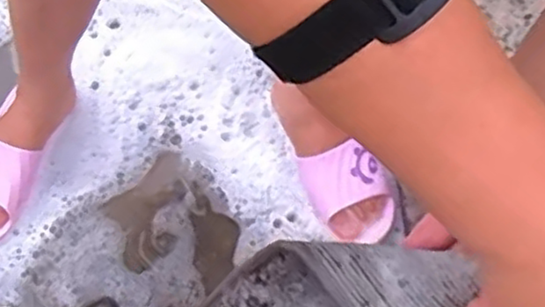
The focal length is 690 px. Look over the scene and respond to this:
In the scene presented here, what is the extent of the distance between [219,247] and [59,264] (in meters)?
0.195

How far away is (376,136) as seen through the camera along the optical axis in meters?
0.263

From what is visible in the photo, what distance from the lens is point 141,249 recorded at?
0.842 meters

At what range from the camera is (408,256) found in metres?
0.400

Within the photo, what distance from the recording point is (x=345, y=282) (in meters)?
0.404

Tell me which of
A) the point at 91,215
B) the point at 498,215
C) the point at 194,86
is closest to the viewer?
the point at 498,215

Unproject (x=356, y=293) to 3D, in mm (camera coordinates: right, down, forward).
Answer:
(43, 75, 401)

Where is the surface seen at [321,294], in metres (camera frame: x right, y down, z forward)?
(0.029, 0.088, 0.464)

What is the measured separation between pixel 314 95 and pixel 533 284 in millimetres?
107

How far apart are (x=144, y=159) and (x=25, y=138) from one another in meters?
0.159

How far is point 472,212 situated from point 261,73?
2.376ft

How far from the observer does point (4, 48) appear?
0.938m

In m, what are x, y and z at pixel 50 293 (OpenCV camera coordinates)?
(-0.260, 0.165, 0.799)

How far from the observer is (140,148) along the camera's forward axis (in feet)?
2.950

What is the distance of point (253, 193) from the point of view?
2.954 ft

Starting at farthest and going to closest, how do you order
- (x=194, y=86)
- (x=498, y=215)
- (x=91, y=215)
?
(x=194, y=86) > (x=91, y=215) > (x=498, y=215)

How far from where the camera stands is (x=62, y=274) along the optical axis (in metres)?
0.811

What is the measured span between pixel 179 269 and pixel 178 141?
17.2cm

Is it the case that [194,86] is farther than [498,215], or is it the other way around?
[194,86]

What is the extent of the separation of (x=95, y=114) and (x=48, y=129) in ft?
0.318

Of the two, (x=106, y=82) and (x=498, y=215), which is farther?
(x=106, y=82)

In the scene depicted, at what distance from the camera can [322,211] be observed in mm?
884
